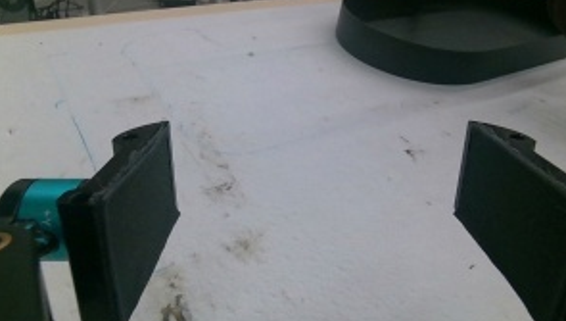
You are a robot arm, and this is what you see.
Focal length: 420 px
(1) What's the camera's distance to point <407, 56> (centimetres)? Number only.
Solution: 32.7
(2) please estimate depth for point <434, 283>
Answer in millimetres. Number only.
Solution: 186
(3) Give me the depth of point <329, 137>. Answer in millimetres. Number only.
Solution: 262
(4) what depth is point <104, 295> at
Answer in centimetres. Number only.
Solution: 7.3
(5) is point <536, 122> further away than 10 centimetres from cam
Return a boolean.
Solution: True
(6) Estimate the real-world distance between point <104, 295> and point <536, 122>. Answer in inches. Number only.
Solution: 12.9
